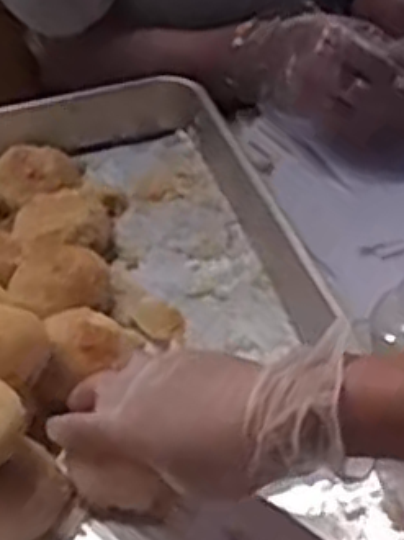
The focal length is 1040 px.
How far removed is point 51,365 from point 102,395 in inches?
3.27

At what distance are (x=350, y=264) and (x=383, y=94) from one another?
0.426ft

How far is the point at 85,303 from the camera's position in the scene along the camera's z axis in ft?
2.142

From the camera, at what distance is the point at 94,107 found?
832 mm

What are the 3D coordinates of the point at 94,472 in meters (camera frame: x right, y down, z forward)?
(-0.058, 0.108, 0.556)

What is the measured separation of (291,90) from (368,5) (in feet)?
0.474

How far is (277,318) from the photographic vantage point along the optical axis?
66.0 cm

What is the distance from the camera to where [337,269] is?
0.722 meters

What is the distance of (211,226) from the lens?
74.0 cm

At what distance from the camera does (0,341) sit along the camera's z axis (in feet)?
1.884

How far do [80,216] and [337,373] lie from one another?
0.320 metres

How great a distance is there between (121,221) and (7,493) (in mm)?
266

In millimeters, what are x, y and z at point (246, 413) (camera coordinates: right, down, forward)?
(20, 64, 462)

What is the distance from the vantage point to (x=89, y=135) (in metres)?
0.845

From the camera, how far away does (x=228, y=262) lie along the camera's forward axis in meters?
0.706

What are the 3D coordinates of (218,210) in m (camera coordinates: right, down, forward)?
(0.012, -0.044, 0.754)

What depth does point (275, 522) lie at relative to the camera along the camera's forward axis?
0.539 meters

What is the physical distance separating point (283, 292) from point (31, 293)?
0.522 ft
